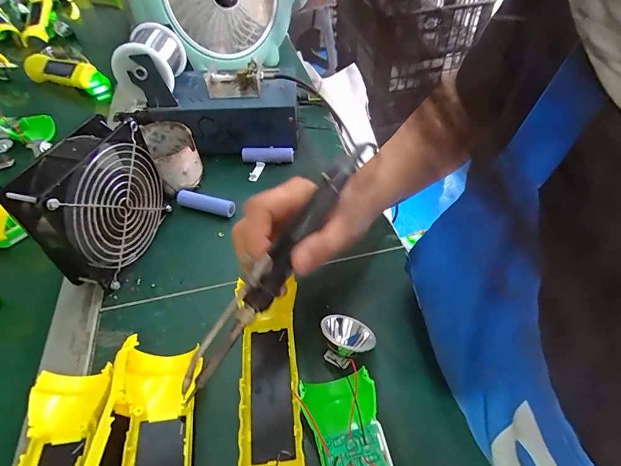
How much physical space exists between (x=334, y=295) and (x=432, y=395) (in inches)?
4.61

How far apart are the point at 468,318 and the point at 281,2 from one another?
649mm

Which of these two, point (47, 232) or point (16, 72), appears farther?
point (16, 72)

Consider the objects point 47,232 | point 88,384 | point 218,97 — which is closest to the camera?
point 88,384

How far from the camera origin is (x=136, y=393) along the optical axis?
0.239 m

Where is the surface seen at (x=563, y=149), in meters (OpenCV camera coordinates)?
(0.121, -0.040, 0.167)

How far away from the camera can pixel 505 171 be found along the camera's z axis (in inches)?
7.08

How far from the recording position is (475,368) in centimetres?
19.0

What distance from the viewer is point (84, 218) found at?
27.5 cm

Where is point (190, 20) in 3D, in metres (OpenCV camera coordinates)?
(-0.193, -0.342, 0.561)

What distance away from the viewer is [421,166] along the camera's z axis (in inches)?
13.41

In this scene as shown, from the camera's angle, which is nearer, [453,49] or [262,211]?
[262,211]

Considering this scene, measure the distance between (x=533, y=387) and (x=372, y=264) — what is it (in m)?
0.216

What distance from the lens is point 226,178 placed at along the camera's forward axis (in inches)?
17.23

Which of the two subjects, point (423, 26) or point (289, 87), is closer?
point (289, 87)

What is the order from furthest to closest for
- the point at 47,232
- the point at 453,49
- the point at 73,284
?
1. the point at 453,49
2. the point at 73,284
3. the point at 47,232

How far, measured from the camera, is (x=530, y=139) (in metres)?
0.172

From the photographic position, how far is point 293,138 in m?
0.449

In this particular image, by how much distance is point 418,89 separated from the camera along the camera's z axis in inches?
51.04

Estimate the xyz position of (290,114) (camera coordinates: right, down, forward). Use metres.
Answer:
(-0.025, -0.146, 0.428)

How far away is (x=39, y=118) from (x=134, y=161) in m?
0.318

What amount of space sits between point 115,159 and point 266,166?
0.190 m

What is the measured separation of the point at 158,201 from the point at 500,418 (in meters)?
0.345
